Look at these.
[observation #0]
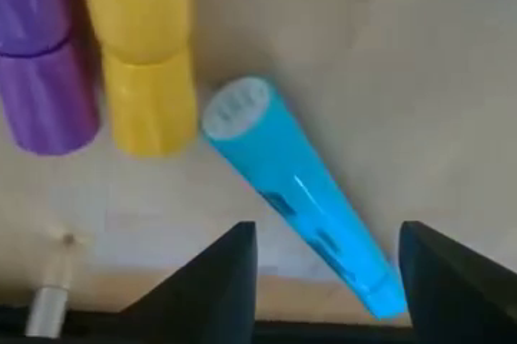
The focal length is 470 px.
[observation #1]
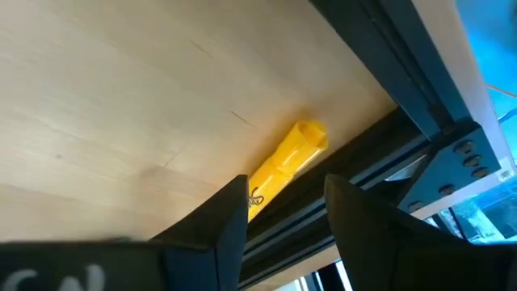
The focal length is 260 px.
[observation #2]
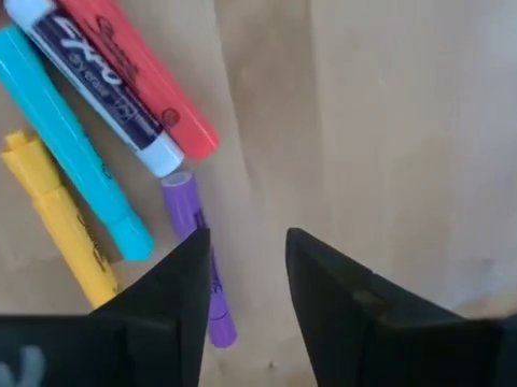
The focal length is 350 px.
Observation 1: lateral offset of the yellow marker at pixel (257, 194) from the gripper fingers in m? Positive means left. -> 0.011
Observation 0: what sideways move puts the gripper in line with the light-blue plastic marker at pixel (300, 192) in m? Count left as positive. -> 0.005
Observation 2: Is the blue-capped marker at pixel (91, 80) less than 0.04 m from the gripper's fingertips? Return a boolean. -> False
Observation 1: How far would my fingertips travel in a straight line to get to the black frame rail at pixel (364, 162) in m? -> 0.053
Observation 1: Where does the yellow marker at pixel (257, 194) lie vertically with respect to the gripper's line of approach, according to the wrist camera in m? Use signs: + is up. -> -0.016
